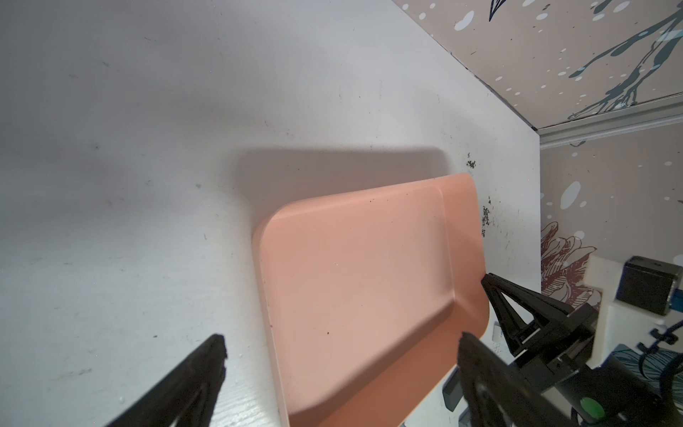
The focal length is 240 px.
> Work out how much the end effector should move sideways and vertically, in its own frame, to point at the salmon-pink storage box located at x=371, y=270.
It's 3.1 cm right and 7.2 cm down.
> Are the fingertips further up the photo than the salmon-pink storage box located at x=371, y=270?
No.
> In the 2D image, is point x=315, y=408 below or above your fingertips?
Point x=315, y=408 appears below the fingertips in the 2D image.
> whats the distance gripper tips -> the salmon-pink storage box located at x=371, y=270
The gap is 14.8 cm.
